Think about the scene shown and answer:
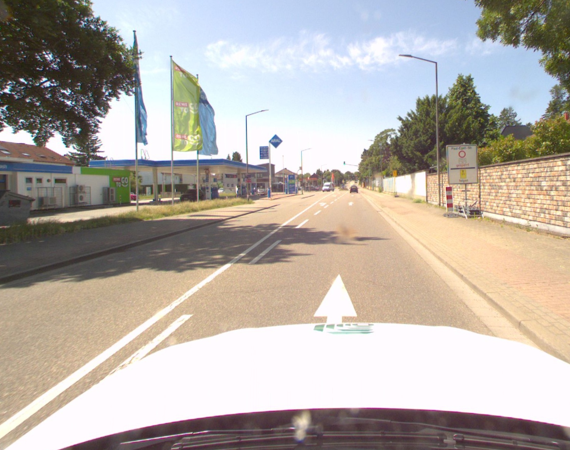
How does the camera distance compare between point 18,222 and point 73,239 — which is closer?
point 73,239

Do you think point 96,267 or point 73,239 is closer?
point 96,267

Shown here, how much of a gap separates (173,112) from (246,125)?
38.0ft

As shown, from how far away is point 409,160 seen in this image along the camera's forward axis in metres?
29.1

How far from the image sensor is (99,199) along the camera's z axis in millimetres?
41129

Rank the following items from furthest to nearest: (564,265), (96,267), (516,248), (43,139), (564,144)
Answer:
(43,139), (564,144), (96,267), (516,248), (564,265)

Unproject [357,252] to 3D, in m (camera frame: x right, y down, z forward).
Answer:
(1.67, 0.59, 8.30)

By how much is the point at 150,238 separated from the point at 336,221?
276 inches

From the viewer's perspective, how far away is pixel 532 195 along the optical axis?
9.80m

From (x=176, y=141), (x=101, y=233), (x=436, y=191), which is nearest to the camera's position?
(x=101, y=233)

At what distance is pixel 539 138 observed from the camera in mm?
10643

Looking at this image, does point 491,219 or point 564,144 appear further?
point 491,219

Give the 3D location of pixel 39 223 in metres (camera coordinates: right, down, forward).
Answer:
(-9.00, -0.18, 15.51)

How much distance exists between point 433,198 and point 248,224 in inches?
514

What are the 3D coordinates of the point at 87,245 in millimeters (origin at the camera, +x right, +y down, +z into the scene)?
(-5353, 491, 11388)

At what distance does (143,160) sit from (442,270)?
4448cm

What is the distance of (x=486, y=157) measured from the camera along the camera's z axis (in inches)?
620

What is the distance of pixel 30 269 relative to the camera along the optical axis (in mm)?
8229

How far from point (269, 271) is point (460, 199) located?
44.4 ft

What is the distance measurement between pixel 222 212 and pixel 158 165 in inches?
999

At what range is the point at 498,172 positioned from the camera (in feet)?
39.7

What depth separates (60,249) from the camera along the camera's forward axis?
1096cm

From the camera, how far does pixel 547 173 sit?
887 cm
